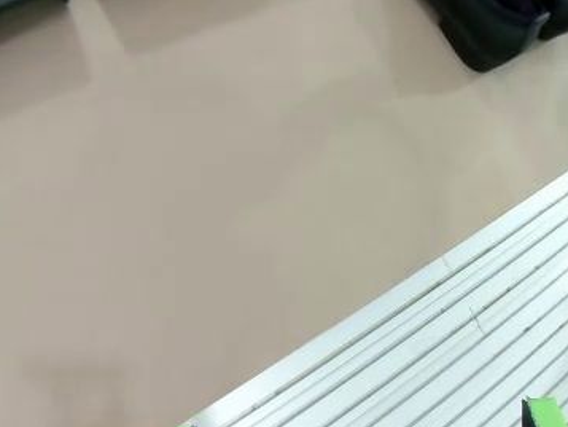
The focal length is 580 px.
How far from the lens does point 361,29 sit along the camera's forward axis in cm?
56.2

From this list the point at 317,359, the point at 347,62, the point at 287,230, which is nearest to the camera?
the point at 287,230

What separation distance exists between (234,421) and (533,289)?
42.8 centimetres

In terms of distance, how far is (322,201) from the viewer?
508 mm

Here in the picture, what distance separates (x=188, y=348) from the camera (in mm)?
447

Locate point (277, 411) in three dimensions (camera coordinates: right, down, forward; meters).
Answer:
(-0.010, 0.209, 0.591)

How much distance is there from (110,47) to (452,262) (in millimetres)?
463

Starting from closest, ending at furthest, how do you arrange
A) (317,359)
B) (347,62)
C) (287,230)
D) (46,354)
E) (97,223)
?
(46,354), (97,223), (287,230), (347,62), (317,359)

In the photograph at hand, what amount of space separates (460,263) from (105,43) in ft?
1.576

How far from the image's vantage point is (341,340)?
62.8 cm

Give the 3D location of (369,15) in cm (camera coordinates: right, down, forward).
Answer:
(8.4, -20.5, 57.0)

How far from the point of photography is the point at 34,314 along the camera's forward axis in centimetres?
41.8

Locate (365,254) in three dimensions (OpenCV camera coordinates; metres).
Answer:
(0.072, 0.036, 0.510)

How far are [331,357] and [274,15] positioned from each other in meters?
0.363

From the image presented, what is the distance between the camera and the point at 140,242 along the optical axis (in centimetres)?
45.5

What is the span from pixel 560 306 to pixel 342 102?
44.3cm

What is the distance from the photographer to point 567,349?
0.717m

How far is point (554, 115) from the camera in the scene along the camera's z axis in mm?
619

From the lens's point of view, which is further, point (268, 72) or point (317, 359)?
point (317, 359)

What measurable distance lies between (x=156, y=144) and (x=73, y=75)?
0.096 metres

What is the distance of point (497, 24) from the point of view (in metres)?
0.531

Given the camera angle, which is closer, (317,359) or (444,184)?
(444,184)

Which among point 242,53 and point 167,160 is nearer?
point 167,160
